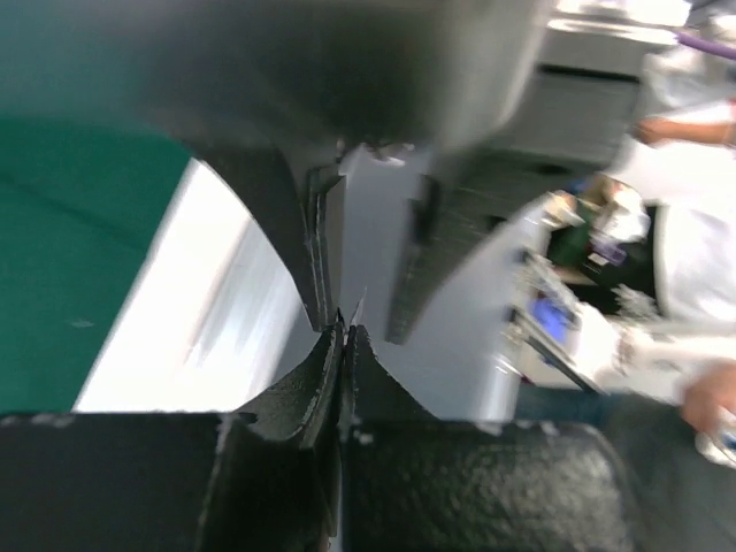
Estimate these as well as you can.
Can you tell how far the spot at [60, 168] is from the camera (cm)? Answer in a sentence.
I'd estimate 32.6cm.
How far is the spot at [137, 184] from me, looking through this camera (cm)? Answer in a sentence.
I'd estimate 36.4cm.
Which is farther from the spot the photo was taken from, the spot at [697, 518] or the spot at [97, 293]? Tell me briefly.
The spot at [697, 518].
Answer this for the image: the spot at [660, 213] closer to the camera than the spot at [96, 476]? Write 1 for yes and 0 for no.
0
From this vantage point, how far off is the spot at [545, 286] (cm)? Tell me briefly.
87.8cm from the camera.
